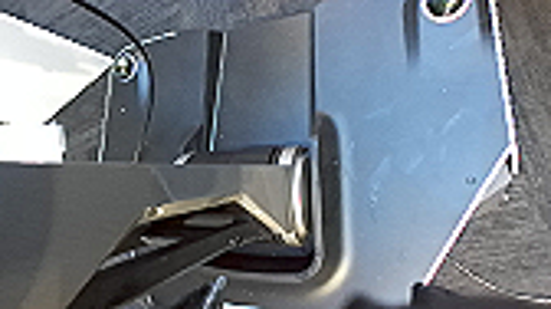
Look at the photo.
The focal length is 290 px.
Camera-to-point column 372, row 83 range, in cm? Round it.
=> about 39 cm
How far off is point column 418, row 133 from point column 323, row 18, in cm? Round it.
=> about 23 cm
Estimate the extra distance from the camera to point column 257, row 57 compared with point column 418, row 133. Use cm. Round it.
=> about 12 cm
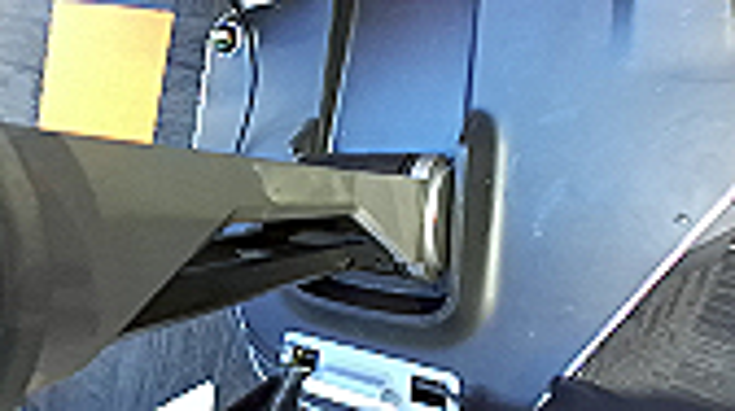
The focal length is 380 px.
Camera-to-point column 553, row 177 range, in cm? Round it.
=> about 37 cm
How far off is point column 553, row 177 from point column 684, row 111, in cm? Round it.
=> about 11 cm
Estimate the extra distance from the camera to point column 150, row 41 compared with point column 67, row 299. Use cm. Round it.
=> about 93 cm
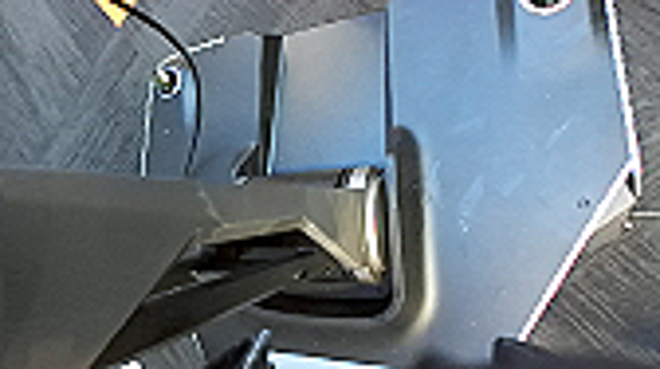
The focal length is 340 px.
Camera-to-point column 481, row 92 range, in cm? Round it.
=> about 38 cm
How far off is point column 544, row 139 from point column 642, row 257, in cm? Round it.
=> about 37 cm
